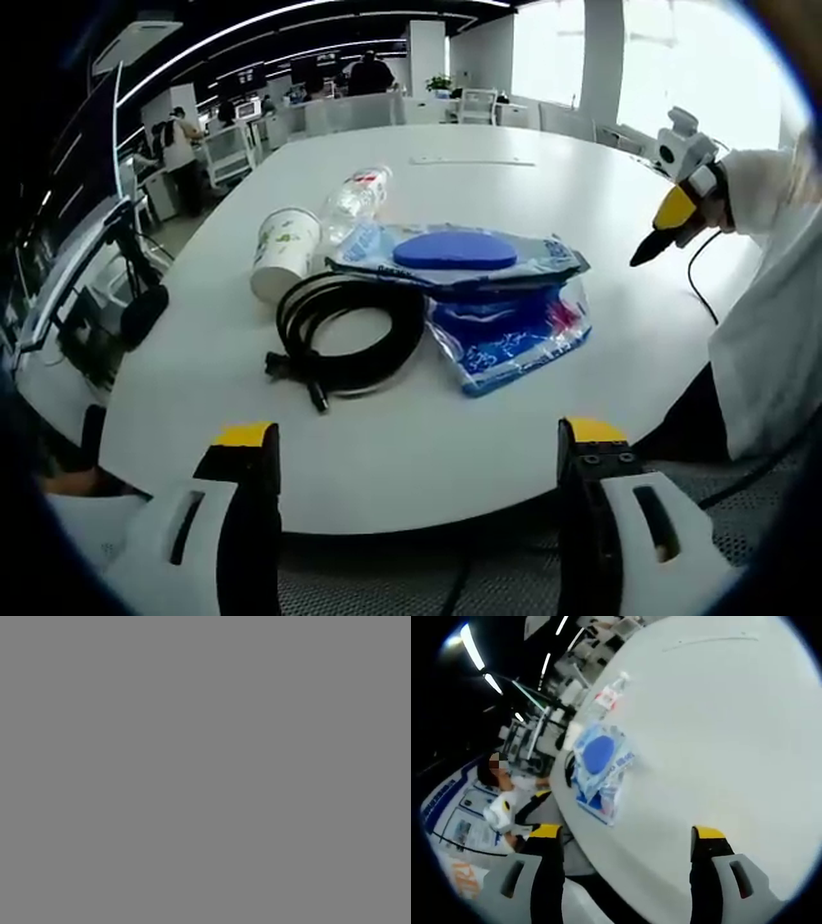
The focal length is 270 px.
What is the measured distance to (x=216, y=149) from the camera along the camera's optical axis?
1.71 meters

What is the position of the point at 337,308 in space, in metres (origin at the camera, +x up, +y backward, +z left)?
(-0.003, -0.226, 0.070)

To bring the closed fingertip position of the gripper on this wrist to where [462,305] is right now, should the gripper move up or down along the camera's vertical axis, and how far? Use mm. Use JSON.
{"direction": "up", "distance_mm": 50}

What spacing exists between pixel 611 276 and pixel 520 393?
0.674 feet

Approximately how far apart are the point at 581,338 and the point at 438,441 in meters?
0.14

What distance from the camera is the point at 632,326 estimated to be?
8.29 inches

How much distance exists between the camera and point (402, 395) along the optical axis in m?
0.18

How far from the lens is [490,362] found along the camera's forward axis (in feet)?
0.62

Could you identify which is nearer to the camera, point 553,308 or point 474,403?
point 474,403

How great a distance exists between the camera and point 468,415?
6.55 inches

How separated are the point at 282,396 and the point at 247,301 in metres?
0.13

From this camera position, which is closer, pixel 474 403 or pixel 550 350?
pixel 474 403

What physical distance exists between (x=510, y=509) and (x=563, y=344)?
5.30 inches

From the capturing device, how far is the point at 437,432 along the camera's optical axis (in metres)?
0.16

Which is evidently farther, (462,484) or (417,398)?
(417,398)

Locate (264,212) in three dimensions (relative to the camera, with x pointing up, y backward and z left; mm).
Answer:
(160, -394, 267)

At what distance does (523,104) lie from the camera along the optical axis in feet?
9.99

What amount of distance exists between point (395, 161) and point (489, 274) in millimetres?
460

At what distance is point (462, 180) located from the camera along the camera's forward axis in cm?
44.5

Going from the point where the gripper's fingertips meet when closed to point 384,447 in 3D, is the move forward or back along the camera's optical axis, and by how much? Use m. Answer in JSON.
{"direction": "forward", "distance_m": 0.028}

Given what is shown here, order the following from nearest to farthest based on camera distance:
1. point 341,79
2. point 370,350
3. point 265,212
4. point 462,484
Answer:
point 462,484, point 370,350, point 265,212, point 341,79

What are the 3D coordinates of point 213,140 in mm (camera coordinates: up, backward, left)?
(1548, -1637, 1929)

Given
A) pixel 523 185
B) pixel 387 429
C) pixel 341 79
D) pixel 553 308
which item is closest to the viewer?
pixel 387 429

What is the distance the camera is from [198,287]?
0.26 metres

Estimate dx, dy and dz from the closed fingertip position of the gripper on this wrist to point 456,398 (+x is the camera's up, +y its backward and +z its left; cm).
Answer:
(-1.3, -5.1, -2.8)

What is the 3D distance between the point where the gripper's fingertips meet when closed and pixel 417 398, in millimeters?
53

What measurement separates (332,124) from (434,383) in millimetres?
1175
